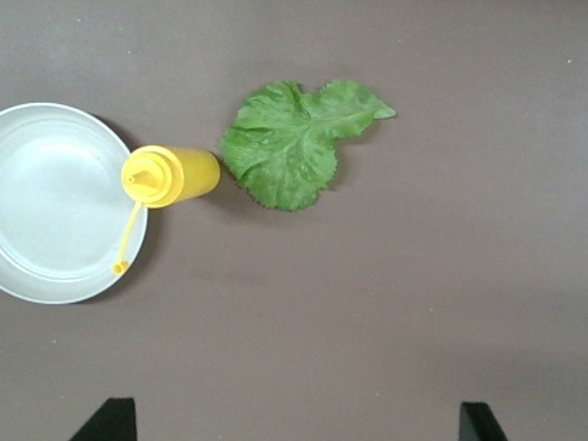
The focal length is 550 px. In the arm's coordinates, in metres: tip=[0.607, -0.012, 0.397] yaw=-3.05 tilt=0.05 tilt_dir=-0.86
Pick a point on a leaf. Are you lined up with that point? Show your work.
Leaf: pixel (286, 129)
Going straight down, the gripper lands at: (336, 242)
Error right in the picture ≈ -0.047 m
Error up in the picture ≈ 0.114 m
Picture right, in the arm's axes = (cos(yaw), sin(yaw)) = (cos(-3.05), sin(-3.05)) = (-0.996, -0.091)
Picture up, in the arm's axes = (-sin(yaw), cos(yaw)) = (0.091, -0.996)
Move = error right × picture right + error up × picture up = -0.047 × (-0.996, -0.091) + 0.114 × (0.091, -0.996) = (0.057, -0.109) m
Target = tip + move = (0.607, -0.012) + (0.057, -0.109) = (0.664, -0.121) m
Distance to move = √(0.057² + (-0.109)²) = 0.123 m
Lined up (within 0.02 m)? 0.123 ≥ 0.02, so no
